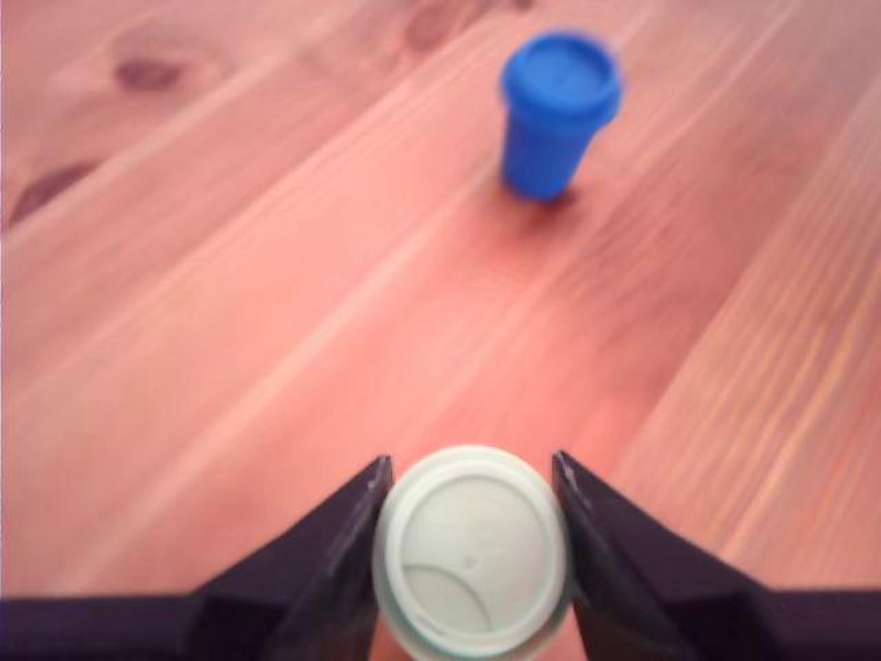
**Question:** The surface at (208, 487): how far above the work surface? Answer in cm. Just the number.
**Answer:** 0

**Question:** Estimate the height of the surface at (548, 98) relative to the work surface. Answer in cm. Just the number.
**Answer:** 4

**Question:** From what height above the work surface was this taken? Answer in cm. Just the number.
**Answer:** 17

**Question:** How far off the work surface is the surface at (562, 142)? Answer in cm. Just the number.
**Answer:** 3

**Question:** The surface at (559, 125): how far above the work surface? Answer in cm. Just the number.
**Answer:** 4

